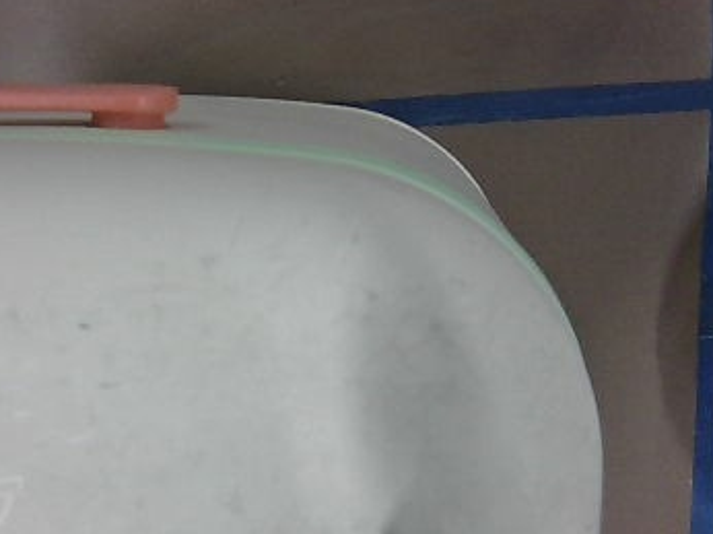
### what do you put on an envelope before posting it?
a stamp and an address

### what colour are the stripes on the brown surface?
blue

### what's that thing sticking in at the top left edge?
orange-red handle-like bar

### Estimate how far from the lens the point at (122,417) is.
0.153 m

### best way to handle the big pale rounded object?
support its sides, smooth and may slip

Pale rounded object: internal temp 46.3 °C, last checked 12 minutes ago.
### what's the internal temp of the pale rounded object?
Its internal temperature is 46.3 °C.

